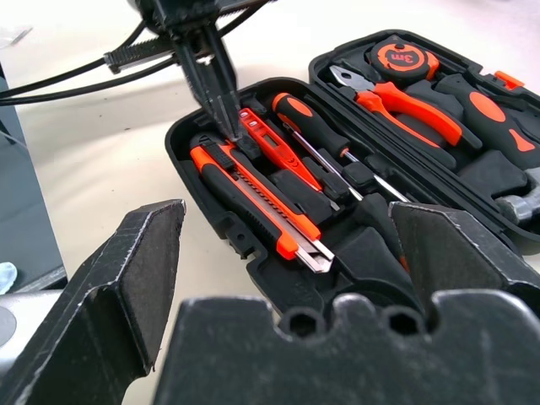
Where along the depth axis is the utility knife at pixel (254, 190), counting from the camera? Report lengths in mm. 239 mm
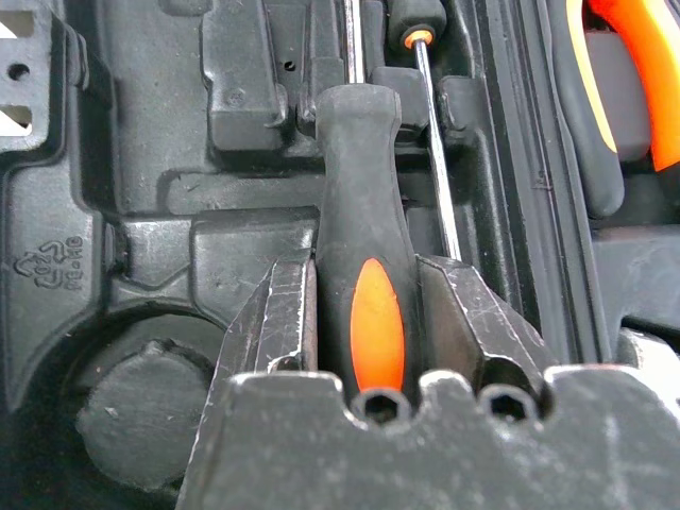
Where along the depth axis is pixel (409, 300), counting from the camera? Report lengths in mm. 84 mm
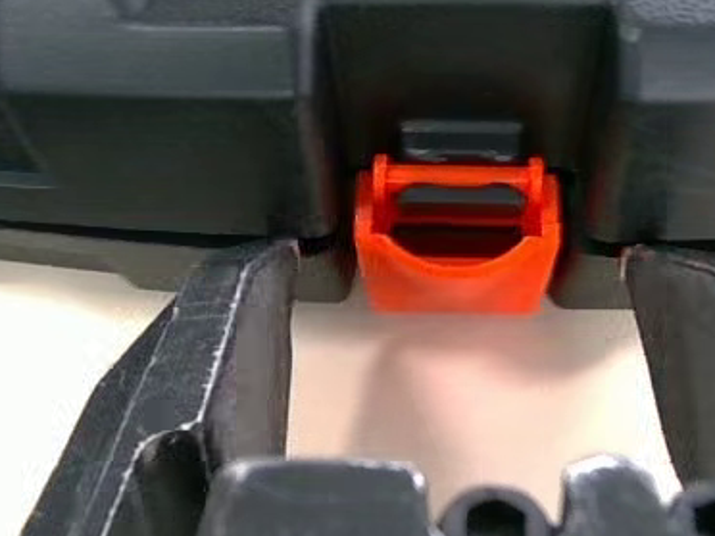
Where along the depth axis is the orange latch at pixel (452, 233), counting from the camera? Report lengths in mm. 103 mm
